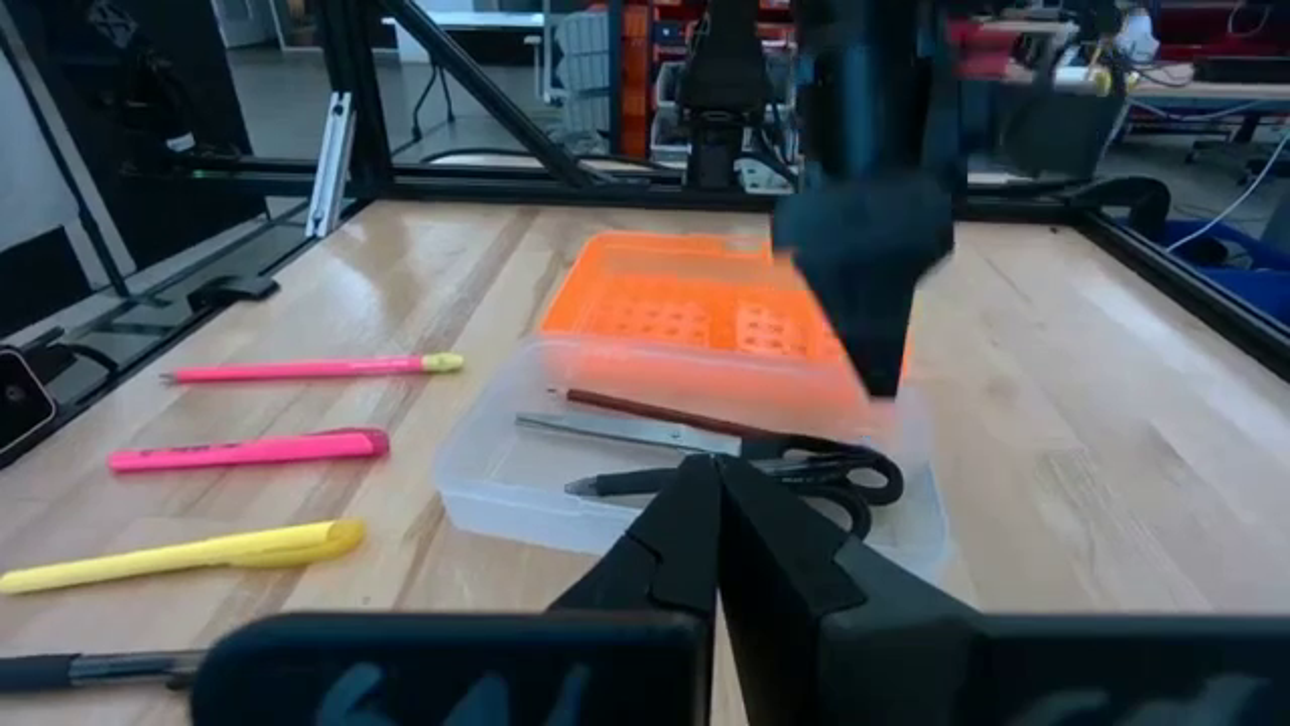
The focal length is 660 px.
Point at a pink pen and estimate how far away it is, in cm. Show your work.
Location: (347, 442)
Endpoints: (109, 458), (387, 441)
Apparent size = √((387 − 109)² + (458 − 441)²) = 279 px
Real size ≈ 13.5 cm
Depth = focal length × real size ÷ apparent size = 660 × 13.5 ÷ 279 = 31.9 cm
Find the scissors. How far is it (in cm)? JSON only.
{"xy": [674, 430], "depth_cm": 34.4}
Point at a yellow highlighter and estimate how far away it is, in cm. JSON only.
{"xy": [311, 543], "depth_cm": 27.3}
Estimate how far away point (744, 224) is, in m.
0.63
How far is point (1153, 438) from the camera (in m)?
0.35
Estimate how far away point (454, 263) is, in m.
0.55
